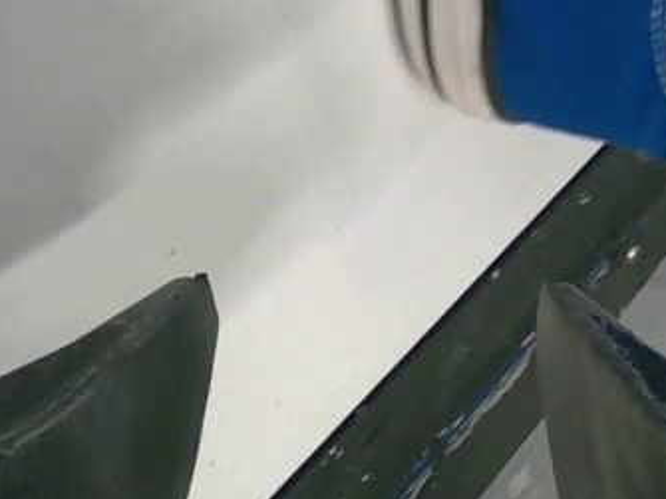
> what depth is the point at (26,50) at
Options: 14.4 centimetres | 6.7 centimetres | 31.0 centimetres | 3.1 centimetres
14.4 centimetres
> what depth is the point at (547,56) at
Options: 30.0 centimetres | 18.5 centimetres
18.5 centimetres
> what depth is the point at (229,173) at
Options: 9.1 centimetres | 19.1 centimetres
19.1 centimetres
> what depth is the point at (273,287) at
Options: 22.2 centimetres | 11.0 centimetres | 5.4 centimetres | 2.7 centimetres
22.2 centimetres
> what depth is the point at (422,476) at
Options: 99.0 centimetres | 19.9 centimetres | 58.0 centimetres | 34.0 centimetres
34.0 centimetres
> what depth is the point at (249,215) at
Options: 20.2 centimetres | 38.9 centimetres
20.2 centimetres
